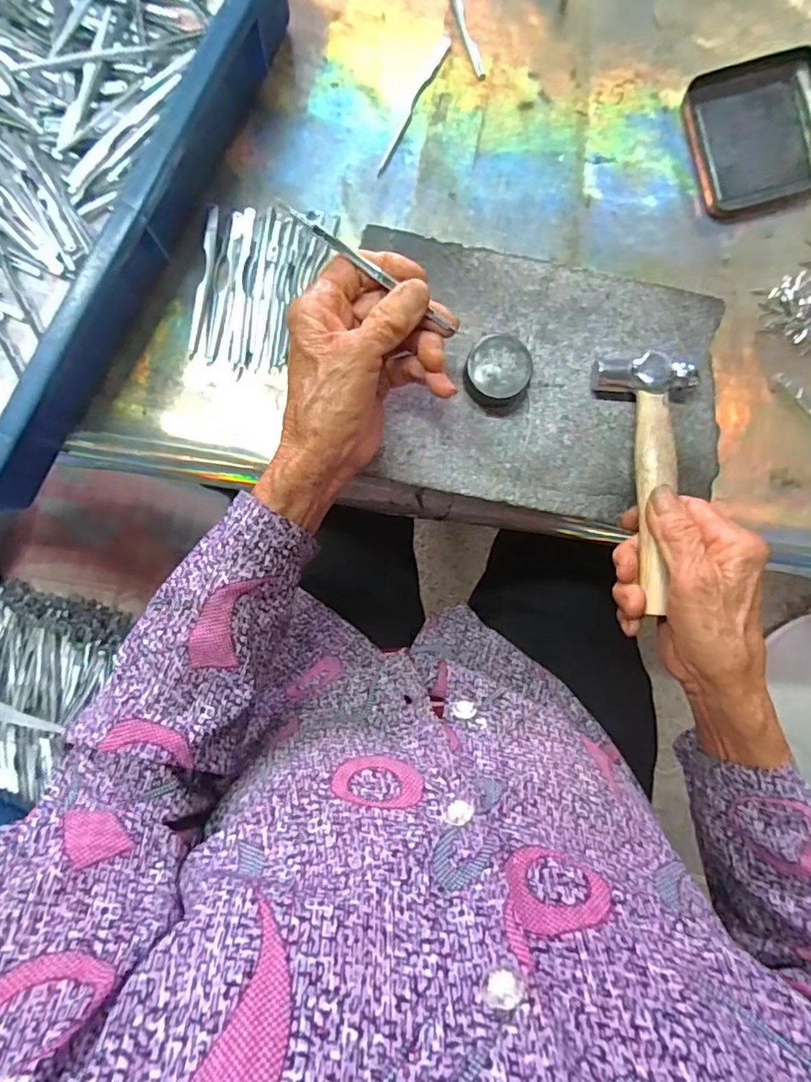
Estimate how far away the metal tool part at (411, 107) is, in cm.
39.1
